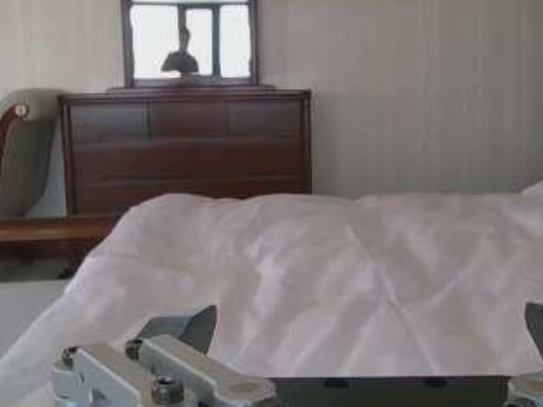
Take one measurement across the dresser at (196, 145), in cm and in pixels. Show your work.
True span ≈ 113.8 cm
Edge pixels: (65, 154), (309, 139)
Span in the image = sqrt((309 - 65)^2 + (154 - 139)^2) = 244 px
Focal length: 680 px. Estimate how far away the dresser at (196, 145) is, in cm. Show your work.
Depth = focal length * true span / span in the image = 680 * 113.8 / 244 = 317.1 cm
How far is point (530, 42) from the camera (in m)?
3.903
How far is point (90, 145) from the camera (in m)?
3.151
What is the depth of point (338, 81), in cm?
377.3
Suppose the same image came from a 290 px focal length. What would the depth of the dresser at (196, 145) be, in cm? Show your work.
Depth = focal length * true span / span in the image = 290 * 113.8 / 244 = 135.3 cm
